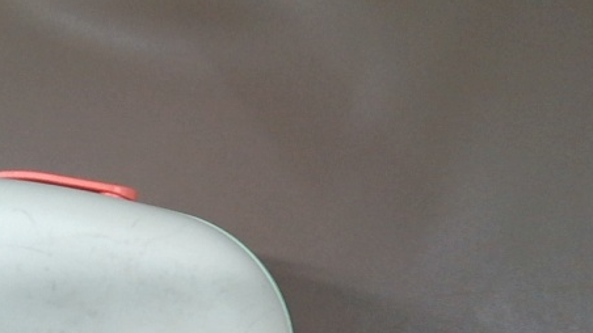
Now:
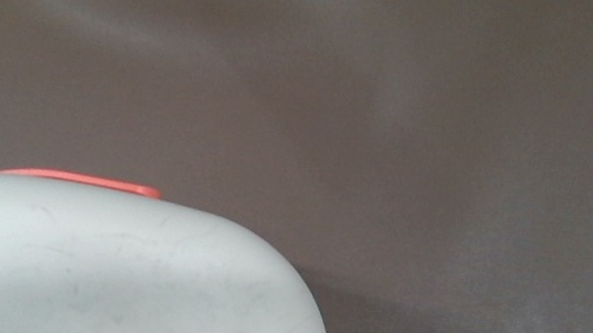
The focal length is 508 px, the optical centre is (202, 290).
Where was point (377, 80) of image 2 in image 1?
[353, 77]
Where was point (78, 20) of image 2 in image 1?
[62, 20]
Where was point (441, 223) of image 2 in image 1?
[415, 216]
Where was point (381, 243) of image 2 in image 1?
[357, 235]
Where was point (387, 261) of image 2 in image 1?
[363, 253]
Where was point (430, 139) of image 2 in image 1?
[405, 134]
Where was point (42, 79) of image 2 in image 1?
[29, 79]
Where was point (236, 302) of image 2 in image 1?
[202, 296]
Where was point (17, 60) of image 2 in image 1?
[4, 61]
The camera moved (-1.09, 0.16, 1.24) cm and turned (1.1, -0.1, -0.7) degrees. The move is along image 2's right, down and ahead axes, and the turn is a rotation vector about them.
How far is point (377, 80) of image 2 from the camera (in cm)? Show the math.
Same point in image 1: (353, 77)
Lens distortion: small
Without the rotation = (353, 77) rotated by (-1.1, 0.1, 0.7) degrees = (355, 90)
Shift in x = 355 - 377 = -22 px
Pixels from centre = 355 - 202 = 153 px
Depth = (focal length * move right - pixels from centre * move ahead) / shift = (508 * (-1.09) - 153 * 1.24) / (-22) = (-553.72 - 189.72) / (-22) = -743.44 / (-22) = 33.8 cm
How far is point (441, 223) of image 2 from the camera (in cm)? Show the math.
Same point in image 1: (415, 216)
Lens distortion: small
Without the rotation = (415, 216) rotated by (-1.1, 0.1, 0.7) degrees = (416, 228)
Shift in x = 416 - 441 = -25 px
Pixels from centre = 416 - 202 = 214 px
Depth = (focal length * move right - pixels from centre * move ahead) / shift = (508 * (-1.09) - 214 * 1.24) / (-25) = (-553.72 - 265.36) / (-25) = -819.08 / (-25) = 32.8 cm
